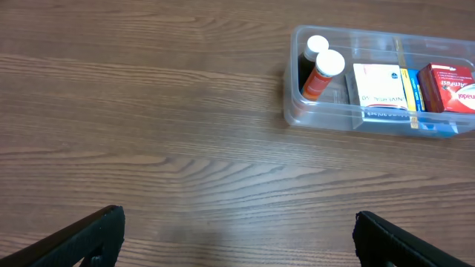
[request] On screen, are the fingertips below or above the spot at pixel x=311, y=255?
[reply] above
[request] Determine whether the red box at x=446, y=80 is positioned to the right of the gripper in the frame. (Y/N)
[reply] Y
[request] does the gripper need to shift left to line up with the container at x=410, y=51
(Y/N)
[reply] N
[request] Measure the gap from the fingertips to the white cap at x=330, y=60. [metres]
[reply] 0.252
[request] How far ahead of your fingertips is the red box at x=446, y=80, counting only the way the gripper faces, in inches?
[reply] 11.9
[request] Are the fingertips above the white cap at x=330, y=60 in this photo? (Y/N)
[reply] N
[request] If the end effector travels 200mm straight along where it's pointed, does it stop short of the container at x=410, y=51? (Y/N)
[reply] Y
